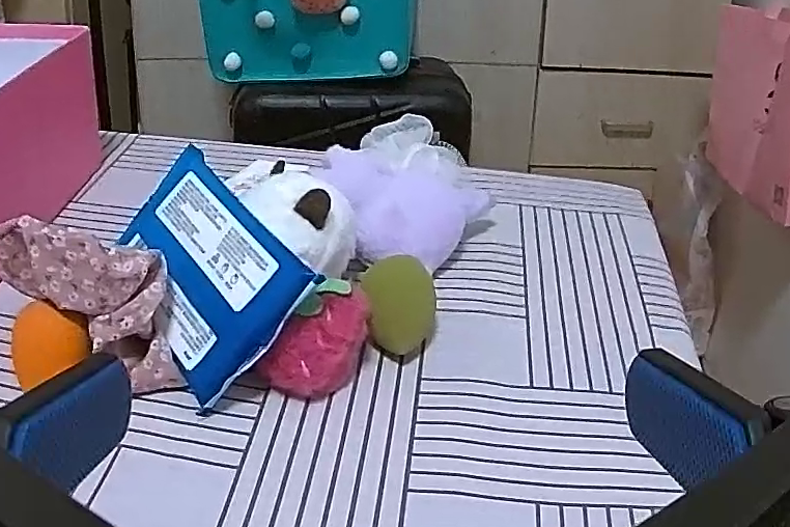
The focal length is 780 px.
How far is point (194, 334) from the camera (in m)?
0.350
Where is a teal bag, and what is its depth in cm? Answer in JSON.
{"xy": [291, 1], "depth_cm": 102.8}
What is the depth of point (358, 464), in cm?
31.6
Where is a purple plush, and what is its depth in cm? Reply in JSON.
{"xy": [418, 212], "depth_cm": 44.7}
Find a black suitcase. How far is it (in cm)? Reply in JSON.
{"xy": [326, 114], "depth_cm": 110.0}
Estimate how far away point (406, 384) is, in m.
0.364
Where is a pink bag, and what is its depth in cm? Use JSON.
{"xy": [781, 62], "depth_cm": 93.1}
